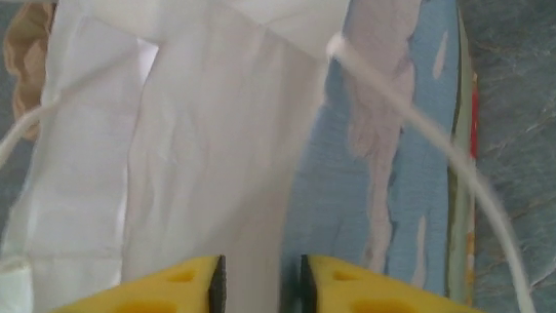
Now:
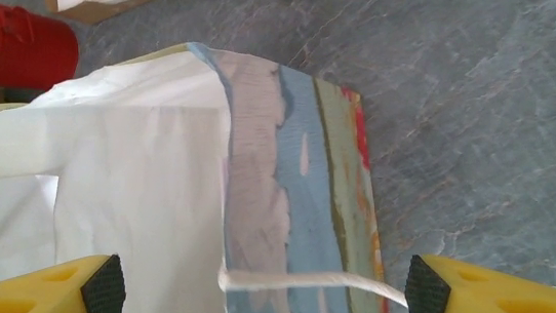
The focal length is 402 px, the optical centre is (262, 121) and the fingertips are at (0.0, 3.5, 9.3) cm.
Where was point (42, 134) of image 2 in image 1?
out of view
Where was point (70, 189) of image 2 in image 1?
[164, 70]
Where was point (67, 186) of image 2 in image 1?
[162, 65]
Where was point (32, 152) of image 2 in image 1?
[140, 13]
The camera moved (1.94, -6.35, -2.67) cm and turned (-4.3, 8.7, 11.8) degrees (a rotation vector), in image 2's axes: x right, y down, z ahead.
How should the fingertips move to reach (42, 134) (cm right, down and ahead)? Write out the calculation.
Same point in image 1: out of view, so can't triangulate
Depth by eye ≈ 19.0 cm
Right of the camera = (x - centre x) × depth / focal length = (42 - 262) × 19.0 / 402 = -10.4 cm
Down from the camera = (y - centre y) × depth / focal length = (134 - 121) × 19.0 / 402 = 0.6 cm
From the fingertips = (right, down, depth) - fingertips = (-10.4, 0.6, 19.0) - (0.0, 3.5, 9.3) = (-10.4, -2.9, 9.7) cm
Is that point where the fingertips would close? no
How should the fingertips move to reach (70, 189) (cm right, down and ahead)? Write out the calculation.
Same point in image 1: (164, 70)
Lens distortion: small
Corrected for the turn = (164, 70) rotated by (4.3, -8.7, -11.8) degrees = (83, 65)
Disparity in y = 65 - 189 = -124 px
Pixels from centre = 65 - 121 = -56 px
Depth = (focal length × move down - pixels from centre × move ahead) / disparity = (402 × (-6.35) - (-56) × (-2.67)) / (-124) = (-2552.7 - 149.52) / (-124) = -2702.22 / (-124) = 21.8 cm
Right of the camera = (x - centre x) × depth / focal length = (70 - 262) × 21.8 / 402 = -10.4 cm
Down from the camera = (y - centre y) × depth / focal length = (189 - 121) × 21.8 / 402 = 3.7 cm
From the fingertips = (right, down, depth) - fingertips = (-10.4, 3.7, 21.8) - (0.0, 3.5, 9.3) = (-10.4, 0.2, 12.5) cm
Is that point where the fingertips would close? no
